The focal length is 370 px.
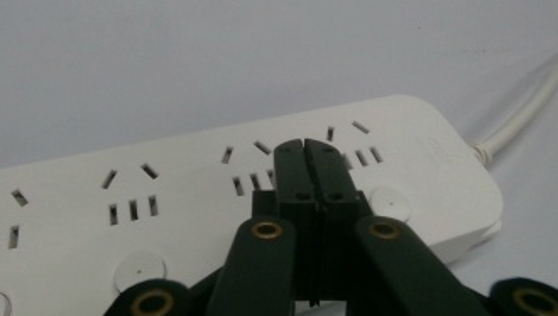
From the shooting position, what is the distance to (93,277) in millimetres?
105

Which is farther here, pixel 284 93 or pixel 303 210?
pixel 284 93

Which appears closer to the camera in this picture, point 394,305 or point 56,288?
point 394,305

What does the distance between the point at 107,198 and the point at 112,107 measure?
3.25 inches

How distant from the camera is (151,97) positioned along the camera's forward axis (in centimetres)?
19.3

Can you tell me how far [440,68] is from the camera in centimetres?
22.9

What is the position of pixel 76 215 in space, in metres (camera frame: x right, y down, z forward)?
(-0.065, 0.019, 0.116)

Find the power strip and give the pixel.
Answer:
[186,201]

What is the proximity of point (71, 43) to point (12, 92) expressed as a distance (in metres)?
0.046

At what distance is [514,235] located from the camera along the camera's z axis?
164 mm

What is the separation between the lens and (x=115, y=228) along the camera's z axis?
114mm

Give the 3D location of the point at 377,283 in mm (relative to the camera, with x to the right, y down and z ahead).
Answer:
(17, 22, 65)

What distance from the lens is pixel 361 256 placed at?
0.237ft

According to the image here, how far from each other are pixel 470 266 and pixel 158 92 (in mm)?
170

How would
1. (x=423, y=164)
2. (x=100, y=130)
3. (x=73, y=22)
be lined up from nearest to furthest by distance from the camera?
(x=423, y=164) → (x=100, y=130) → (x=73, y=22)

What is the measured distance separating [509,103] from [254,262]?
0.687 ft

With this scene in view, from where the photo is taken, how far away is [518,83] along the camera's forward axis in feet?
0.745

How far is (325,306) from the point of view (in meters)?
0.129
